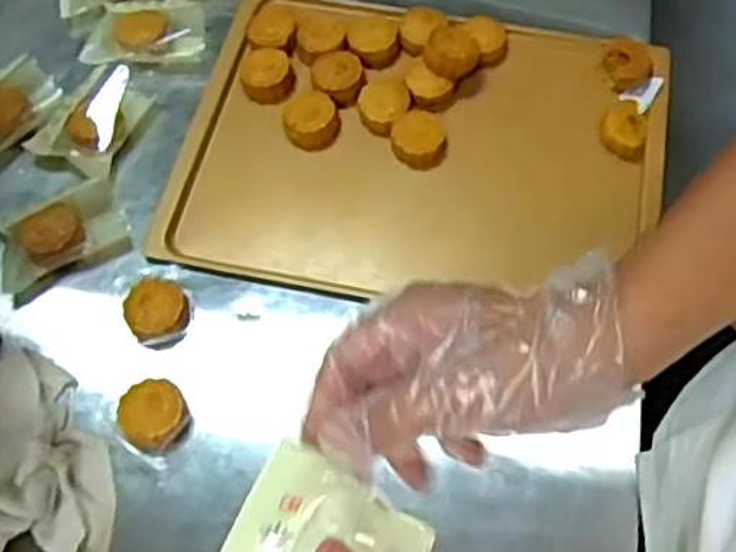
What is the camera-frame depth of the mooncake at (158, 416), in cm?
66.1
